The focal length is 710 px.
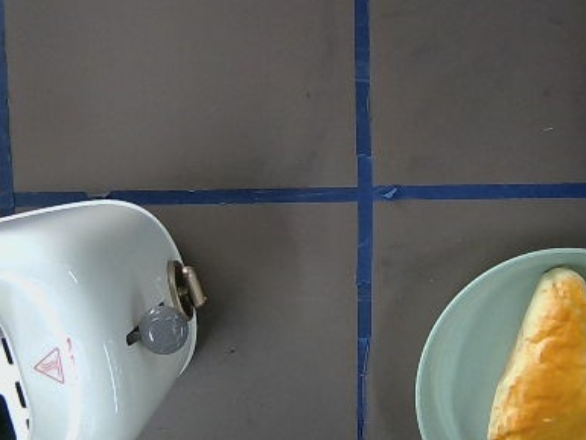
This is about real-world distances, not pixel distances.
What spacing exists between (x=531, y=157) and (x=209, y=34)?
0.766 feet

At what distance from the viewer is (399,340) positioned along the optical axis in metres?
0.496

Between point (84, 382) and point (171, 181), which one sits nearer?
point (84, 382)

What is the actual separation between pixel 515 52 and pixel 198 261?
0.258 metres

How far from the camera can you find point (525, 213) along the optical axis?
48.1cm

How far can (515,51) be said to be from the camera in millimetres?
468

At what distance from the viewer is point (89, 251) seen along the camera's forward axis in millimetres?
358

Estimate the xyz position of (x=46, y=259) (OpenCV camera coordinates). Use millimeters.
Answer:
(-116, 19, 339)

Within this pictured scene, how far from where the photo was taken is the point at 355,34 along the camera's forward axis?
470 mm

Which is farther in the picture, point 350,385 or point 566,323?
point 350,385

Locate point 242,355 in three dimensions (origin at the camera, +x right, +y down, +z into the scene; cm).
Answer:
(-3.5, 9.5, 50.2)

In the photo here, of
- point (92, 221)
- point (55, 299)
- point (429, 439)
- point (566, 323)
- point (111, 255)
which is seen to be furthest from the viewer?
point (429, 439)

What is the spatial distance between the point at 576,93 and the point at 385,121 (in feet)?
0.426

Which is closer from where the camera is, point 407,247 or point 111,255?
point 111,255

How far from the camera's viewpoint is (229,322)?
19.65 inches

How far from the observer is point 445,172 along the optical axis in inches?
18.89

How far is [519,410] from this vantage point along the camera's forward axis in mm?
459

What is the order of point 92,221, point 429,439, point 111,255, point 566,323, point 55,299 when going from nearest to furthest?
point 55,299
point 111,255
point 92,221
point 566,323
point 429,439

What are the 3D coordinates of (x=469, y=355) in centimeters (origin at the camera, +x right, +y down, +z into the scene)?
(12.3, 9.4, 49.0)

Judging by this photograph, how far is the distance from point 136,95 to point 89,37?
0.049 metres

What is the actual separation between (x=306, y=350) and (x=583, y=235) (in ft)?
0.684

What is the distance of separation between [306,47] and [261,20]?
35 millimetres

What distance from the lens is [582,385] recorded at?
1.468 ft
